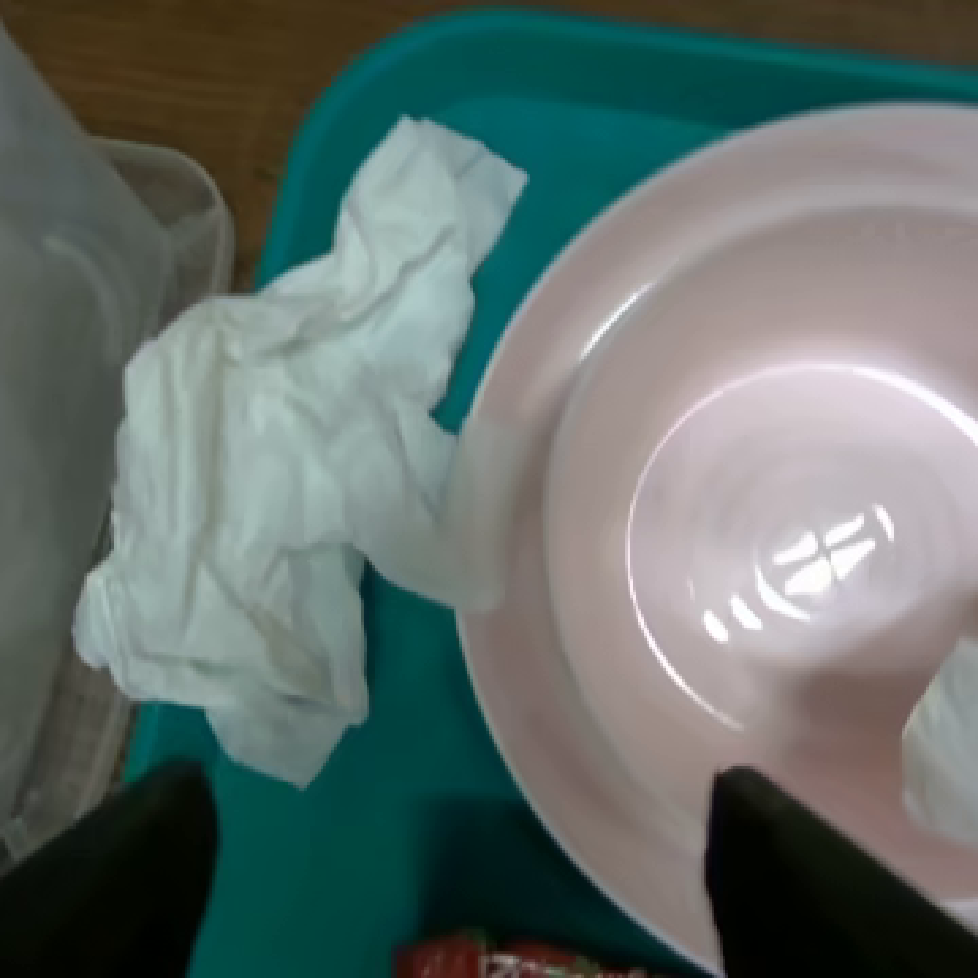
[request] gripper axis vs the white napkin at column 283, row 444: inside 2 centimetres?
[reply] no
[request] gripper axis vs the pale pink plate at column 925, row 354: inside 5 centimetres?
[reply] no
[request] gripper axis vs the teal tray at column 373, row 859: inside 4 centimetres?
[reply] no
